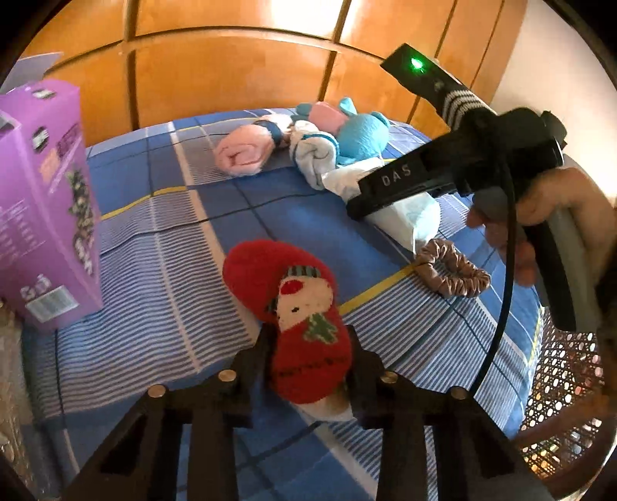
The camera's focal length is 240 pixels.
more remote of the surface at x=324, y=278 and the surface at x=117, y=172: the surface at x=117, y=172
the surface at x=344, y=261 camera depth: 16.9 centimeters
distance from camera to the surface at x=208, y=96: 30.2 centimeters
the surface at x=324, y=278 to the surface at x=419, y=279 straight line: 10.6 centimeters
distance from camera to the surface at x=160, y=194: 17.1 centimeters
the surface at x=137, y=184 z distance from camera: 17.4 centimeters
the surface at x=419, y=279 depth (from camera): 17.4 centimeters
